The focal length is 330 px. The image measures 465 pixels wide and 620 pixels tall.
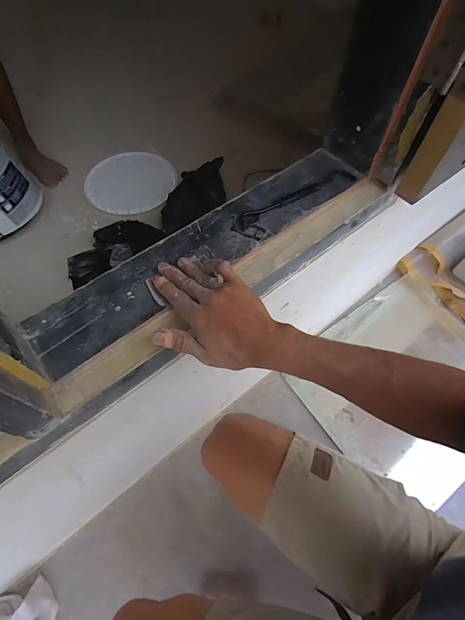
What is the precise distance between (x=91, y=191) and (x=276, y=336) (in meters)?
0.98

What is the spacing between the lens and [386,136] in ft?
1.50

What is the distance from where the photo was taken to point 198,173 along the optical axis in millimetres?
901

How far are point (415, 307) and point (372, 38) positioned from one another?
712 millimetres

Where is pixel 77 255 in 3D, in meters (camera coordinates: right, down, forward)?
(-0.457, -0.160, 0.968)

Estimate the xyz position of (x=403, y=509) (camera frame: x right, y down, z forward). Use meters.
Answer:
(0.226, 0.262, 0.434)

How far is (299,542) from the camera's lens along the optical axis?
17.34 inches

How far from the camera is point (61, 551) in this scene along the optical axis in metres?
0.64

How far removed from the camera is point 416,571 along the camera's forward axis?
1.262ft

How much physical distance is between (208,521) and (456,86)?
32.33 inches

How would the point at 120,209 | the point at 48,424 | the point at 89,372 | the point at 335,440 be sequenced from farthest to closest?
the point at 120,209 > the point at 335,440 > the point at 89,372 > the point at 48,424

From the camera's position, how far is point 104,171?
110.4 centimetres

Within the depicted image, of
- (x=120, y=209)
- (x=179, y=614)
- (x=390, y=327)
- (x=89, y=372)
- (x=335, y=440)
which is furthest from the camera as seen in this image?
(x=120, y=209)

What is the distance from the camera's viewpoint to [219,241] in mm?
450

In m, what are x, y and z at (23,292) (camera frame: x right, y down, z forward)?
(-0.570, -0.048, 0.902)

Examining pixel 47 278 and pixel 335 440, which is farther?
pixel 47 278

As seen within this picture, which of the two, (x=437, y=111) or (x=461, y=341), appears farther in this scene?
(x=461, y=341)

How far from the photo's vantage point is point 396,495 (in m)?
0.45

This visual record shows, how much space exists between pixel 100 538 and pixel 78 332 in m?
0.51

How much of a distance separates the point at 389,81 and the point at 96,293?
1.484 ft

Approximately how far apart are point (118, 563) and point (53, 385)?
0.49m

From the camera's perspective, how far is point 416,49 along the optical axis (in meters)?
0.37

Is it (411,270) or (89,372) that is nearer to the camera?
(89,372)
